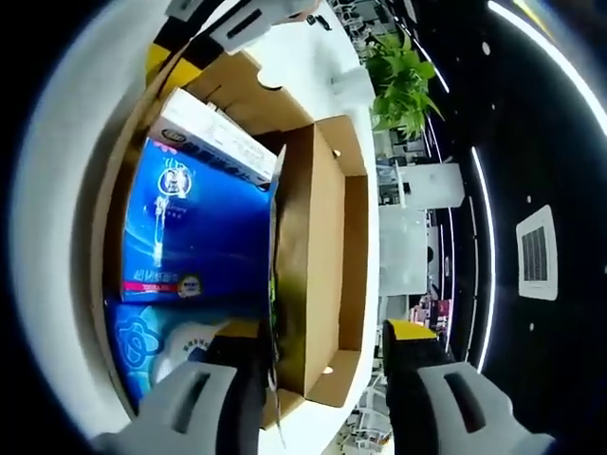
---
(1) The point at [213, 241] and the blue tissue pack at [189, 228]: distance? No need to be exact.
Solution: 2 centimetres.
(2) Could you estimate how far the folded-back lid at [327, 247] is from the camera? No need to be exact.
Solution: 24 centimetres.
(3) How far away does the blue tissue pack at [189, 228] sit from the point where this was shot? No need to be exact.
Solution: 11 centimetres.
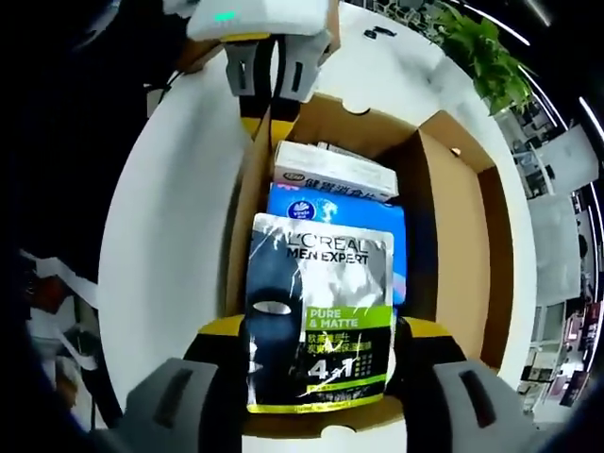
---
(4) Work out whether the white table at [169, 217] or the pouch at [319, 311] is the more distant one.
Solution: The white table.
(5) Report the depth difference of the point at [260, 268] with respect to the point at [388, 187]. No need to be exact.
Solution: -5 centimetres.
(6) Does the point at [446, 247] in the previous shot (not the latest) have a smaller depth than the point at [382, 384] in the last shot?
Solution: No.
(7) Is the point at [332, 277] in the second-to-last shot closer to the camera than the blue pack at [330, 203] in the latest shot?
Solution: No.
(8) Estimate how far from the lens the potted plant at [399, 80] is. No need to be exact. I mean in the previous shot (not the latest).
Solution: 41 centimetres.
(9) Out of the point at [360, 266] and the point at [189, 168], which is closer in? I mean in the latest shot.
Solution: The point at [360, 266].
